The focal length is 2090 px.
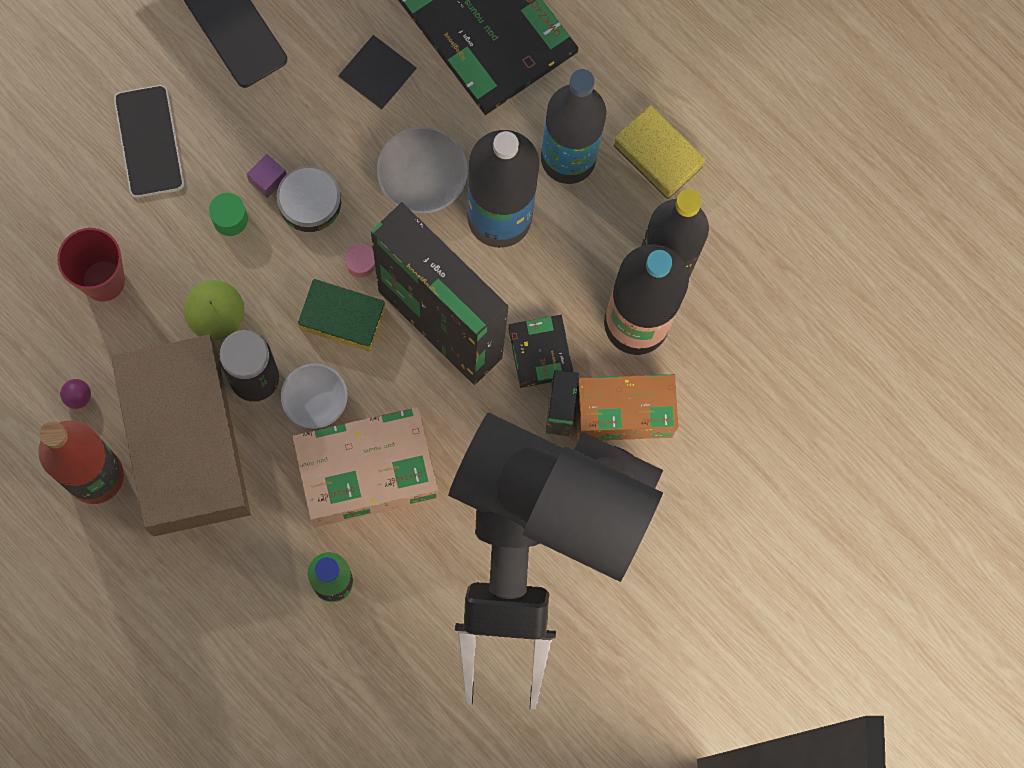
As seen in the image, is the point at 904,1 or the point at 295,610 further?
the point at 904,1

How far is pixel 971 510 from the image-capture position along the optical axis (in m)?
2.763

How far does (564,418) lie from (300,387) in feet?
1.177

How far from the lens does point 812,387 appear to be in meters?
2.790

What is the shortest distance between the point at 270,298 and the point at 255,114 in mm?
260

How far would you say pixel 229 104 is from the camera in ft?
9.342

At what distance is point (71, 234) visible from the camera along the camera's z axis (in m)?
2.685

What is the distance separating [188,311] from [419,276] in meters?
0.384

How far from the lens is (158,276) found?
9.169ft

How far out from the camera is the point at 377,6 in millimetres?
2883

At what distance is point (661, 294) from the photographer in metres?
2.540

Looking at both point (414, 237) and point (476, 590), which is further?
point (414, 237)

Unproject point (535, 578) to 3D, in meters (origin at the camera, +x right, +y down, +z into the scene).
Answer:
(0.031, 0.254, 2.727)

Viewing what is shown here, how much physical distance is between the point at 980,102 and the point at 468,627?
1.105 m

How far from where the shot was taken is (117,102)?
2.835 m

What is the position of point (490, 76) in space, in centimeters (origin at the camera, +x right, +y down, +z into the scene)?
(-2.9, -41.9, 284.5)

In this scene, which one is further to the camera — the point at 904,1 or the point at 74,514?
the point at 904,1
